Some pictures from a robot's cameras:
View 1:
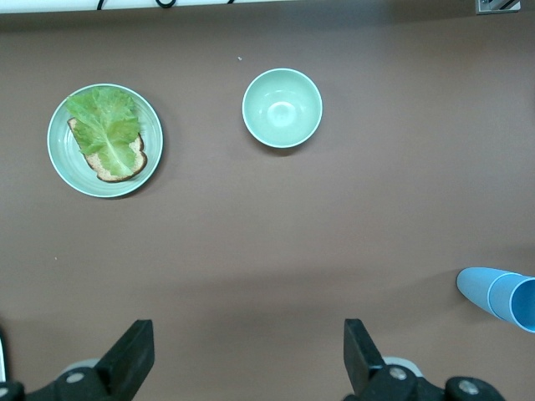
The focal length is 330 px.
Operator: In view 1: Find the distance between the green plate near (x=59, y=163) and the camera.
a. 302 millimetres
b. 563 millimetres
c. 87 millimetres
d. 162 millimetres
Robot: b
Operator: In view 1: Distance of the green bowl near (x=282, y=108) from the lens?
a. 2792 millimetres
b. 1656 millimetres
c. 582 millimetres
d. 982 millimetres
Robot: c
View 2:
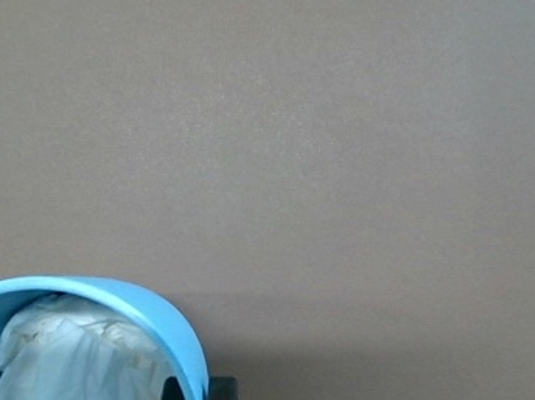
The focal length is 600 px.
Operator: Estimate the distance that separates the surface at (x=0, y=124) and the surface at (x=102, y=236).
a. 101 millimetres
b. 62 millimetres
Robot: b
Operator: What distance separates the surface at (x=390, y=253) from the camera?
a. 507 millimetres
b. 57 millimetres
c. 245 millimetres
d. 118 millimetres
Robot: c
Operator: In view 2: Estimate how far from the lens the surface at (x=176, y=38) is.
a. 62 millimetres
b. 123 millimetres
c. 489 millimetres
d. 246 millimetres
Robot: d
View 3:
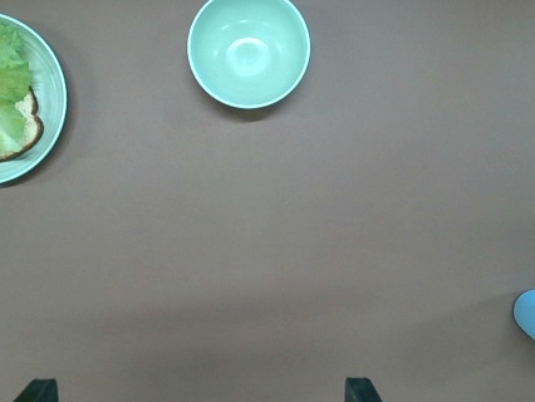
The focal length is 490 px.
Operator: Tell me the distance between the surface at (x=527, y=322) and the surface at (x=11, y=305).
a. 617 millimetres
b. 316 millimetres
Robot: a
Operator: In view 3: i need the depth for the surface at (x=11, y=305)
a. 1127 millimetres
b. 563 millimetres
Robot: b
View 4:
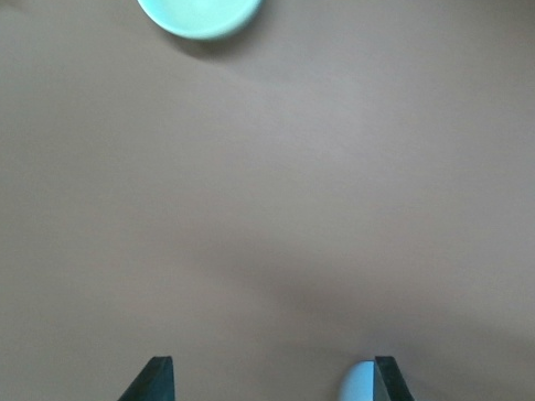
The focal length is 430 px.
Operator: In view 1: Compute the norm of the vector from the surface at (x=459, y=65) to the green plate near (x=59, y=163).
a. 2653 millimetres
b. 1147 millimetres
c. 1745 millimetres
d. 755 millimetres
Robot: d
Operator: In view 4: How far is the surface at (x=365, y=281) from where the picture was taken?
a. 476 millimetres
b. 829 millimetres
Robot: a
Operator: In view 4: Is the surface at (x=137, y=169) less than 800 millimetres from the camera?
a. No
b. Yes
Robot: b
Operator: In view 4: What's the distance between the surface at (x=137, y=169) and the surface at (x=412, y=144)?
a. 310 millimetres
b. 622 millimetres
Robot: a
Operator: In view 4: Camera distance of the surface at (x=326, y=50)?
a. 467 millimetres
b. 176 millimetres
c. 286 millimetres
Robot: a
